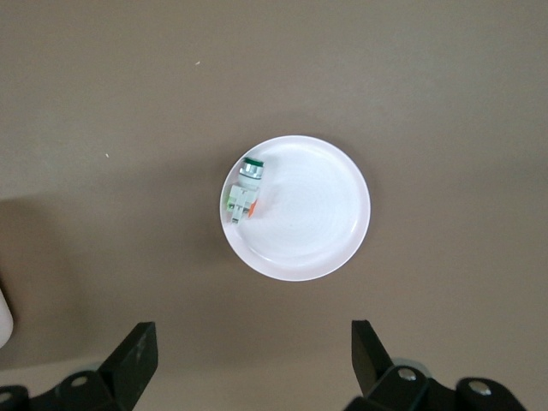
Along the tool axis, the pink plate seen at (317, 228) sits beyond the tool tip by 26.3 centimeters.
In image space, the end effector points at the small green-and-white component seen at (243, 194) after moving up.
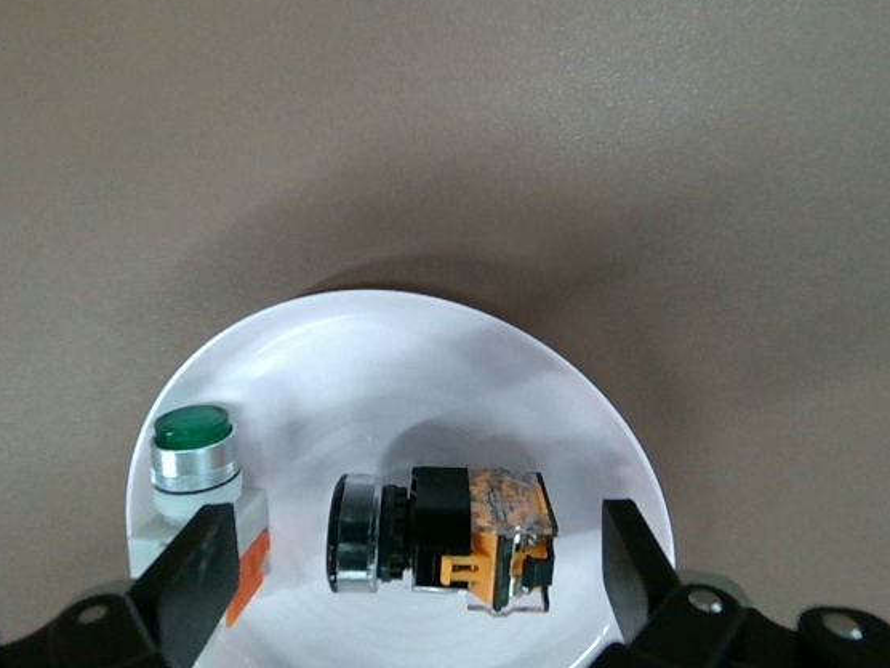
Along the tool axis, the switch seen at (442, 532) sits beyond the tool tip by 1.5 centimeters.
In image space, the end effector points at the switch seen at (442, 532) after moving down.
